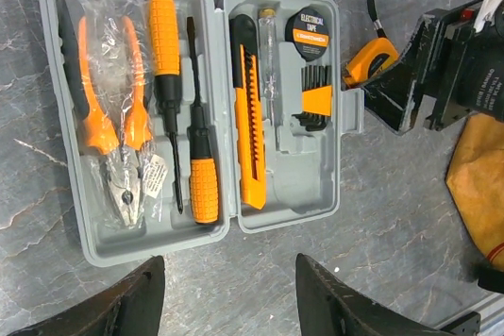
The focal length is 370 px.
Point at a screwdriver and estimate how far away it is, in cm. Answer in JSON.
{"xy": [204, 179], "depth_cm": 29.9}
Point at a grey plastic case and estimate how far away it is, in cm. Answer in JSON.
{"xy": [302, 172], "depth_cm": 37.1}
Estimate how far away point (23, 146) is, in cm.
25.5
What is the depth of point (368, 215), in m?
0.442
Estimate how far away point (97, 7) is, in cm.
24.3
